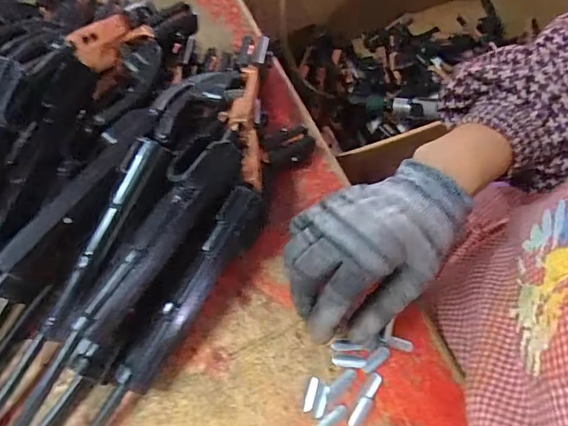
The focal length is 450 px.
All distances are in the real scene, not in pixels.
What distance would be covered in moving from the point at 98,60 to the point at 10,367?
0.245 meters

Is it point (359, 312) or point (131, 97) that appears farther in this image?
point (131, 97)

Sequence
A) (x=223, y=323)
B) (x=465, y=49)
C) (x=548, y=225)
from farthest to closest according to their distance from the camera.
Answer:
(x=465, y=49) → (x=223, y=323) → (x=548, y=225)

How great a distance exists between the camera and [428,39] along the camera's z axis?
2.602ft

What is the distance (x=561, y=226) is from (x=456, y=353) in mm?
122

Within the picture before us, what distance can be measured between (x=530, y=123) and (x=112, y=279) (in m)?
0.301

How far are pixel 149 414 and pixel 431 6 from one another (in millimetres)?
810

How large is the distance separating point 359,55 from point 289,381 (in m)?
0.621

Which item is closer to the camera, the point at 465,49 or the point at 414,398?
the point at 414,398

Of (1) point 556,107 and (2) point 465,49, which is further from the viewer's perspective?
(2) point 465,49

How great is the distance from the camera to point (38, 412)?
32.1cm

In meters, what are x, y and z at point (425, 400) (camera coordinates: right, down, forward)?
(0.097, 0.127, 0.309)

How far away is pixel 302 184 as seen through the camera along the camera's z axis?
38.3 centimetres

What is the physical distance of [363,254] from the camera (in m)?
0.266

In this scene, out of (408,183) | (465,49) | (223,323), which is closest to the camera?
(408,183)

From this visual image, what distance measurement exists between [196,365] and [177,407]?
30 mm

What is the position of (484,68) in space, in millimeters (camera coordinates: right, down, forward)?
(145, -104, 328)

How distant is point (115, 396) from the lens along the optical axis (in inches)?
12.57

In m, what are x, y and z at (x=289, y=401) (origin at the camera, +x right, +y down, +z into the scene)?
(0.004, 0.130, 0.313)

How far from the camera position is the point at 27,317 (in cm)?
34.1

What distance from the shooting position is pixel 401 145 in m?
0.471

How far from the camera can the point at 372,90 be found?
0.764 metres

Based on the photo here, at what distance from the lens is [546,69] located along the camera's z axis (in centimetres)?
31.6
